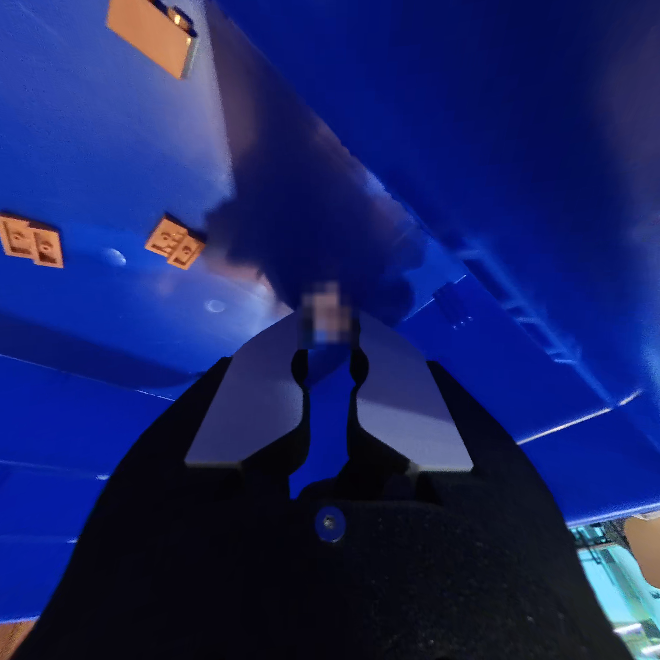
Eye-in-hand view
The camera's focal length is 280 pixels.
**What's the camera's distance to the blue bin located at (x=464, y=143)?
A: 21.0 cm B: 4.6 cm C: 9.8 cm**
B: 4.6 cm

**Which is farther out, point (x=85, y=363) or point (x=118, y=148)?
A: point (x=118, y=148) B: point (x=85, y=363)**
B: point (x=85, y=363)

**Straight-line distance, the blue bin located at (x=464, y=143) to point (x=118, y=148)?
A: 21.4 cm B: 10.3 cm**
B: 10.3 cm

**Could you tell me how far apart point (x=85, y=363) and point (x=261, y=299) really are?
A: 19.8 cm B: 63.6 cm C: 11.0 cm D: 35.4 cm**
C: 11.0 cm

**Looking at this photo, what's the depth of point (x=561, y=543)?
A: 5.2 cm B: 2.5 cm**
A: 5.2 cm

